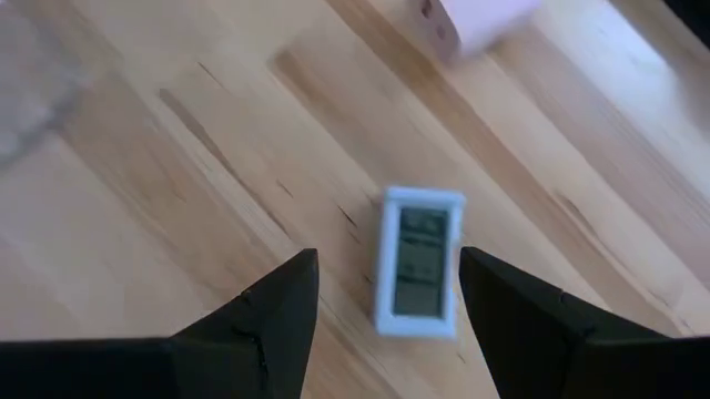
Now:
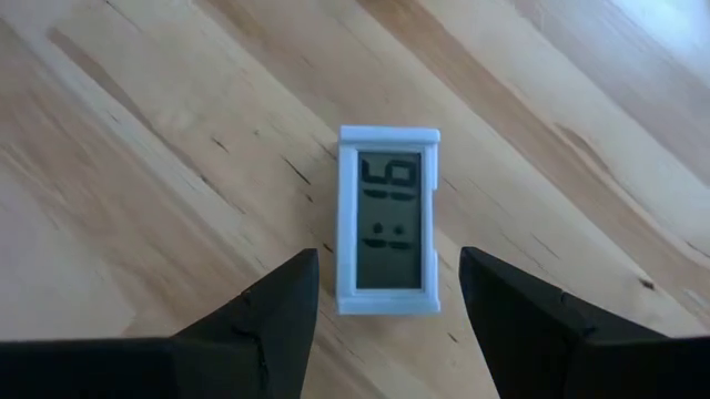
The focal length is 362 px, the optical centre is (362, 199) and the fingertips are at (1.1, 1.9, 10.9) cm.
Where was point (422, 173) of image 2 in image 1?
[447, 227]
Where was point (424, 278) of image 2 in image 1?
[443, 310]
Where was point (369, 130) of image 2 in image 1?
[411, 191]
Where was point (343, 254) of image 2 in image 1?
[382, 286]
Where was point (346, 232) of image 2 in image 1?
[386, 268]
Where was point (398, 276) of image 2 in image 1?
[424, 306]
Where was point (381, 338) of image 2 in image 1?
[407, 355]
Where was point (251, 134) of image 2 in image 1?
[312, 183]
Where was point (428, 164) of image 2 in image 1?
[453, 220]
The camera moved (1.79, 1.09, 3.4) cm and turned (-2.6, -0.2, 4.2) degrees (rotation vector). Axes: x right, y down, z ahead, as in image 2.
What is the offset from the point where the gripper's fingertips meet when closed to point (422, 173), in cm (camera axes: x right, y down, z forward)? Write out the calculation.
Same point in image 1: (447, 227)
Lens distortion: small
Corrected for the turn = (447, 227) rotated by (2.6, 0.2, -4.2) degrees = (449, 204)
Shift in y = 204 - 173 = 31 px
Pixels from centre = 204 - 199 = 5 px
Depth = (focal length * move down - pixels from centre * move ahead) / shift = (362 * 1.09 - 5 * 3.4) / 31 = (394.58 - 17) / 31 = 377.58 / 31 = 12.2 cm
Right of the camera = (x - centre x) * depth / focal length = (422 - 362) * 12.2 / 362 = 2.0 cm
Down from the camera = (y - centre y) * depth / focal length = (173 - 199) * 12.2 / 362 = -0.9 cm
Offset = (right, down, depth) - fingertips = (2.0, -0.9, 12.2) - (1.1, 1.9, 10.9) = (0.9, -2.8, 1.3) cm
If I closed now, would that point be between the fingertips? no
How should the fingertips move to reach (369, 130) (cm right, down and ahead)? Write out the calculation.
Same point in image 1: (411, 191)
Lens distortion: small
Corrected for the turn = (411, 191) rotated by (2.6, 0.2, -4.2) degrees = (411, 171)
Shift in x = 411 - 369 = 42 px
Pixels from centre = 411 - 362 = 49 px
Depth = (focal length * move right - pixels from centre * move ahead) / shift = (362 * 1.79 - 49 * 3.4) / 42 = (647.98 - 166.6) / 42 = 481.38 / 42 = 11.5 cm
Right of the camera = (x - centre x) * depth / focal length = (369 - 362) * 11.5 / 362 = 0.2 cm
Down from the camera = (y - centre y) * depth / focal length = (130 - 199) * 11.5 / 362 = -2.2 cm
Offset = (right, down, depth) - fingertips = (0.2, -2.2, 11.5) - (1.1, 1.9, 10.9) = (-0.9, -4.1, 0.6) cm
If I closed now, would that point be between the fingertips? no
